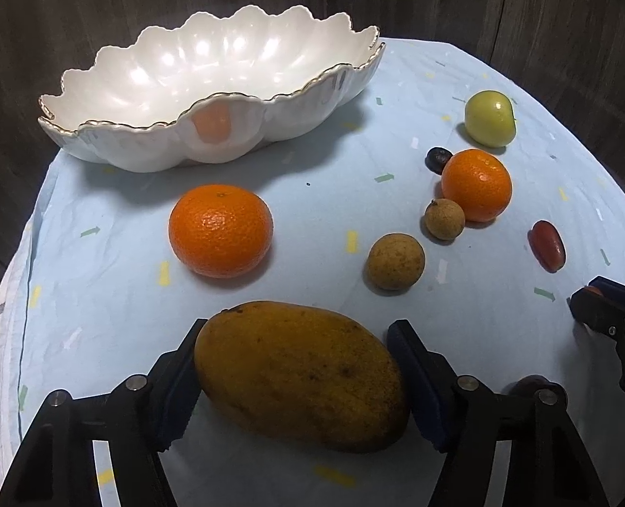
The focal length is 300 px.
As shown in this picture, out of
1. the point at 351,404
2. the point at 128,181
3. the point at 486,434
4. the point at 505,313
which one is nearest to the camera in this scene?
the point at 486,434

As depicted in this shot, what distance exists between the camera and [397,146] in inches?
7.91

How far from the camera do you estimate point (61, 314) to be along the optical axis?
11.7 cm

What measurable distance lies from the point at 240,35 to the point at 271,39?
0.121 feet

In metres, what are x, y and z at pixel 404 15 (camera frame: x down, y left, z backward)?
(-0.452, -0.182, -0.416)

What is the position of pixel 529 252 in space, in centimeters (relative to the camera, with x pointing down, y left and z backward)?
(0.0, -13.3, -14.8)

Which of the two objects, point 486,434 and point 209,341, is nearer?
point 486,434

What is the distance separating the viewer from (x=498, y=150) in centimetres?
20.6

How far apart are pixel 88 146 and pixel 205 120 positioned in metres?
0.068

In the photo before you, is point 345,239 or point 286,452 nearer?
point 286,452

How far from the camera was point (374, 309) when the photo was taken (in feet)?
0.428

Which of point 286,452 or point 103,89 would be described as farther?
point 103,89

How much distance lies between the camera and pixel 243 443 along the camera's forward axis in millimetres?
95

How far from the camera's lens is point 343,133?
0.208 metres

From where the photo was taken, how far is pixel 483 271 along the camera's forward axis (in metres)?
0.141

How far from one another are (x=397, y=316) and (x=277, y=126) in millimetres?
113

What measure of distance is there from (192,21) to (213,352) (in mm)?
362

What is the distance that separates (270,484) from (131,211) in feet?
0.545

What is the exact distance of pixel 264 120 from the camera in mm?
136

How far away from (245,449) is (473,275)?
0.134m

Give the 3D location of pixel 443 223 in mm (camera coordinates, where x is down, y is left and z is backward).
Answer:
(-15, -67, -143)

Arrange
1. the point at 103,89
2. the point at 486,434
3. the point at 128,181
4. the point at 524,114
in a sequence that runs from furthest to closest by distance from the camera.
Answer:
the point at 524,114 > the point at 103,89 > the point at 128,181 > the point at 486,434

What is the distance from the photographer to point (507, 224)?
16.0 centimetres
